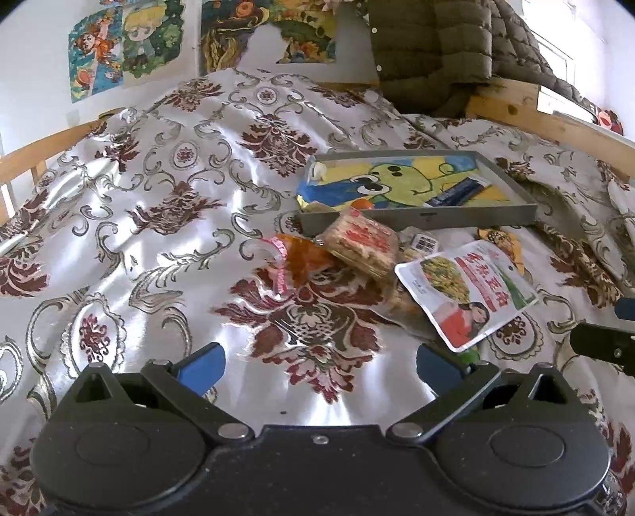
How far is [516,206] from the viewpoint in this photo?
1.140ft

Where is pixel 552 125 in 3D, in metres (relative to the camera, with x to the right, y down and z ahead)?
(0.503, -0.324, 0.436)

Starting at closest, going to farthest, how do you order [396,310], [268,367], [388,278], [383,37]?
[268,367], [396,310], [388,278], [383,37]

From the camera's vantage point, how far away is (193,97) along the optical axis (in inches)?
24.23

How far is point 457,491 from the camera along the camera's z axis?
3.9 cm

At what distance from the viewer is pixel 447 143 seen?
0.601m

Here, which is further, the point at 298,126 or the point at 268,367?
the point at 298,126

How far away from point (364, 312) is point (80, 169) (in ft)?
1.825

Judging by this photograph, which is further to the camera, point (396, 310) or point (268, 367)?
point (396, 310)

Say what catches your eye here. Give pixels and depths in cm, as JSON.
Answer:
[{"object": "patterned bedspread", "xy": [167, 206], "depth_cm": 44.5}]

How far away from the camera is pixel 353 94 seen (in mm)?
903

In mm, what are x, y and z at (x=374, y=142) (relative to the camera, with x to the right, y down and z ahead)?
(120, -300, 624)

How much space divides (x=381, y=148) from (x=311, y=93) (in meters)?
0.250

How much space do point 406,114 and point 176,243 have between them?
2.413ft

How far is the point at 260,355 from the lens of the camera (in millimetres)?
213

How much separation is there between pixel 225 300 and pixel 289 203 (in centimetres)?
26.5

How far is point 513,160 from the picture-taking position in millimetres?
480

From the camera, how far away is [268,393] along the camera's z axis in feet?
0.615
